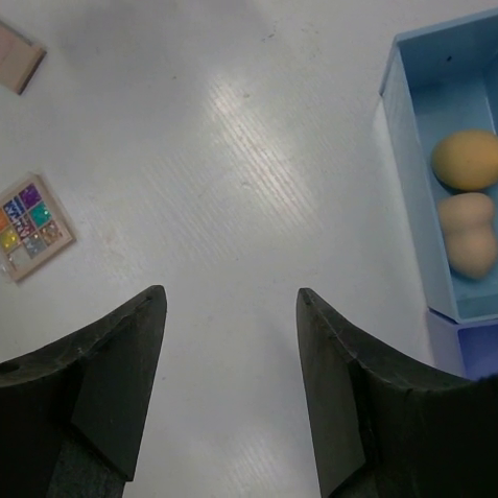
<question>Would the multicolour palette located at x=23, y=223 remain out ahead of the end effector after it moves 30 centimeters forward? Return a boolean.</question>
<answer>False</answer>
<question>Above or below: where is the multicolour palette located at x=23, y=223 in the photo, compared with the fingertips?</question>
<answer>Above</answer>
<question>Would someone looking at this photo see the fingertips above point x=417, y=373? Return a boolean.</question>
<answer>True</answer>
